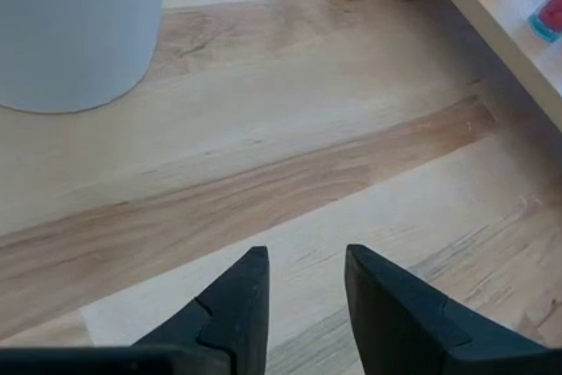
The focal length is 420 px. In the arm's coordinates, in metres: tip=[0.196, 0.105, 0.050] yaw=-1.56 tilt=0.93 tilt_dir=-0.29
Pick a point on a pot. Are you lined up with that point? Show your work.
Pot: at (30, 18)
Going straight down, the gripper lands at: (238, 315)
Offset right in the picture ≈ -0.083 m
Offset up in the picture ≈ 0.069 m
Picture right, in the arm's axes = (cos(yaw), sin(yaw)) = (cos(-1.56), sin(-1.56)) = (0.011, -1.000)
Picture up, in the arm's axes = (-sin(yaw), cos(yaw)) = (1.000, 0.011)
Move = offset right · picture right + offset up · picture up = -0.083 · (0.011, -1.000) + 0.069 · (1.000, 0.011) = (0.068, 0.084) m
Goal = tip + move = (0.196, 0.105) + (0.068, 0.084) = (0.264, 0.189) m
Length of the move = √(0.068² + 0.084²) = 0.108 m
Lined up (within 0.02 m)? 0.108 ≥ 0.02, so no
